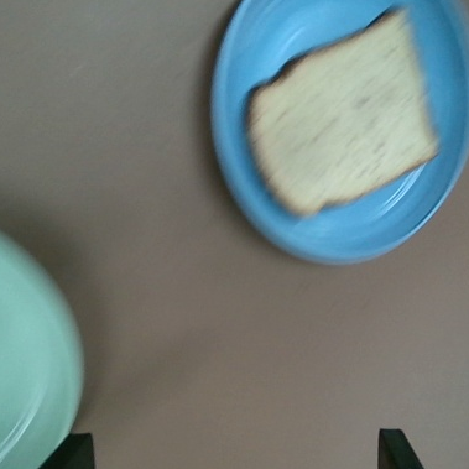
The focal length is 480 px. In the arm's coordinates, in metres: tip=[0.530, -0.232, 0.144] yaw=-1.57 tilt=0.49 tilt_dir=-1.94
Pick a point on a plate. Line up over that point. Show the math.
Plate: pixel (306, 4)
Going straight down, the gripper lands at: (141, 304)
Error right in the image ~ 0.115 m
Error up in the image ~ 0.179 m
Image right, in the arm's axes = (cos(yaw), sin(yaw)) = (cos(-1.57), sin(-1.57)) = (0.001, -1.000)
Image up, in the arm's axes = (-sin(yaw), cos(yaw)) = (1.000, 0.001)
Move = error right * image right + error up * image up = 0.115 * (0.001, -1.000) + 0.179 * (1.000, 0.001) = (0.179, -0.115) m
Target = tip + move = (0.530, -0.232) + (0.179, -0.115) = (0.709, -0.347) m
Distance to move = sqrt(0.179**2 + (-0.115)**2) = 0.213 m
Lined up already (within 0.02 m)? 0.213 >= 0.02, so no
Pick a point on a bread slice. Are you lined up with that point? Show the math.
Bread slice: pixel (338, 125)
Going straight down, the gripper lands at: (141, 304)
Error right in the image ~ 0.126 m
Error up in the image ~ 0.106 m
Image right, in the arm's axes = (cos(yaw), sin(yaw)) = (cos(-1.57), sin(-1.57)) = (0.001, -1.000)
Image up, in the arm's axes = (-sin(yaw), cos(yaw)) = (1.000, 0.001)
Move = error right * image right + error up * image up = 0.126 * (0.001, -1.000) + 0.106 * (1.000, 0.001) = (0.106, -0.126) m
Target = tip + move = (0.530, -0.232) + (0.106, -0.126) = (0.636, -0.358) m
Distance to move = sqrt(0.106**2 + (-0.126)**2) = 0.165 m
Lined up (within 0.02 m)? 0.165 >= 0.02, so no
